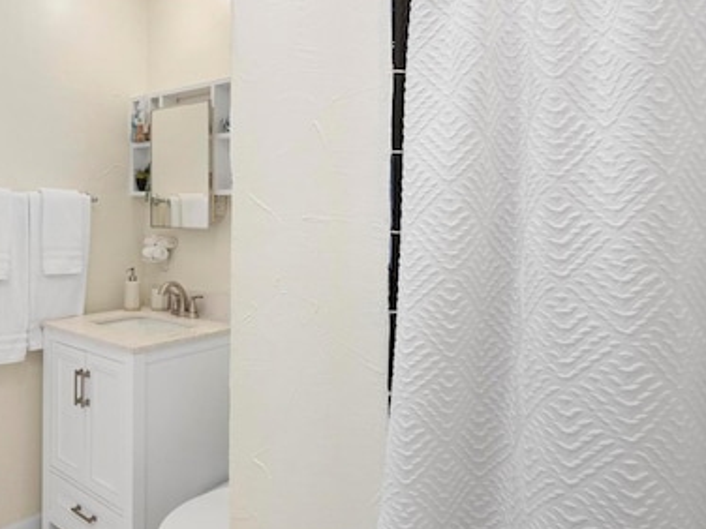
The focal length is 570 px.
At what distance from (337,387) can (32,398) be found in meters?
1.90

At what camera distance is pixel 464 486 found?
59cm

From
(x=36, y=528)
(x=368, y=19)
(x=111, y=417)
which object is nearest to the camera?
(x=368, y=19)

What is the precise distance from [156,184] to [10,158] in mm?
587

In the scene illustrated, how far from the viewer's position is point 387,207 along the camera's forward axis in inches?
26.9

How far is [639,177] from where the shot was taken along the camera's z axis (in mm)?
499

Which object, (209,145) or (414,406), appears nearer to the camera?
(414,406)

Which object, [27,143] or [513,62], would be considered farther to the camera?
[27,143]

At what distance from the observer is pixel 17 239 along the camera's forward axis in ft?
6.38

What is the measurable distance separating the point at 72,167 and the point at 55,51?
479mm

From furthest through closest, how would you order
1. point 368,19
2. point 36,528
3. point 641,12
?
point 36,528
point 368,19
point 641,12

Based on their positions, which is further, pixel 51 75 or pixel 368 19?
pixel 51 75

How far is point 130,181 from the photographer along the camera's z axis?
2.45 meters

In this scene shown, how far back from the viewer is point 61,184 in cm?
215

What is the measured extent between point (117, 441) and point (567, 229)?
5.55 ft

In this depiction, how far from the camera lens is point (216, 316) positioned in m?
2.31

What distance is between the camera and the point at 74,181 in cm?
220

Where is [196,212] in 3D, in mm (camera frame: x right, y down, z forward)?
(-644, -212, 2233)

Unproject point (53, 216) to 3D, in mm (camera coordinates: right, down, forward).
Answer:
(-1175, -186, 2052)

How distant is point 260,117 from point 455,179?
34 centimetres

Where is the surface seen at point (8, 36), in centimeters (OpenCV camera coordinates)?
(-132, -88, 194)

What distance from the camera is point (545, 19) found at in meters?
0.54

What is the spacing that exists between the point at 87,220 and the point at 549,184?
2.06 metres
